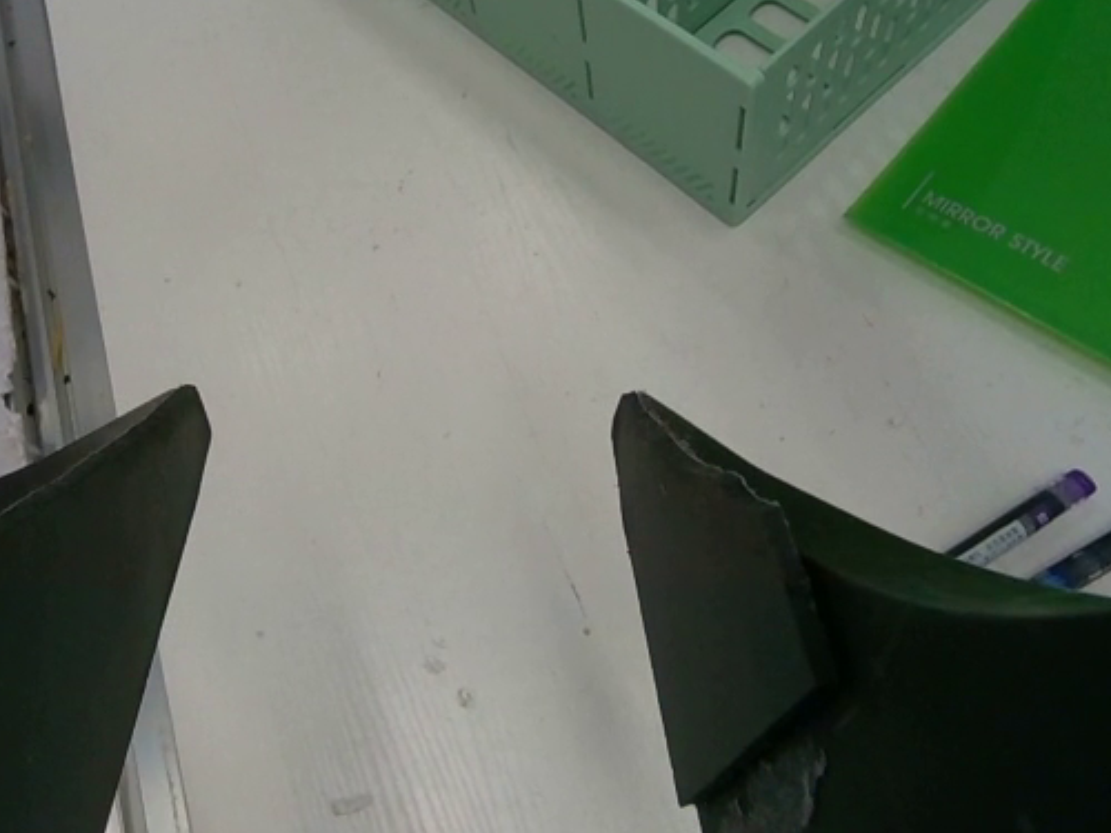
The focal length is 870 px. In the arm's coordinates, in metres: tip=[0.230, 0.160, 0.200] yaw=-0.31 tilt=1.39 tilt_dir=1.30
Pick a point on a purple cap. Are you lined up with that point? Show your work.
Purple cap: at (1074, 487)
Going straight down, the gripper lands at: (527, 609)
Offset right in the image: about 0.182 m
Offset up in the image: about 0.030 m
Image right, in the arm's axes = (cos(yaw), sin(yaw)) = (cos(-0.31), sin(-0.31)) = (0.952, -0.305)
Image up, in the arm's axes = (-sin(yaw), cos(yaw)) = (0.305, 0.952)
Move = offset right * image right + offset up * image up = 0.182 * (0.952, -0.305) + 0.030 * (0.305, 0.952) = (0.182, -0.027) m
Target = tip + move = (0.230, 0.160) + (0.182, -0.027) = (0.412, 0.133) m
Distance to move = sqrt(0.182^2 + (-0.027)^2) = 0.184 m
Lined up (within 0.02 m)? 0.184 >= 0.02, so no
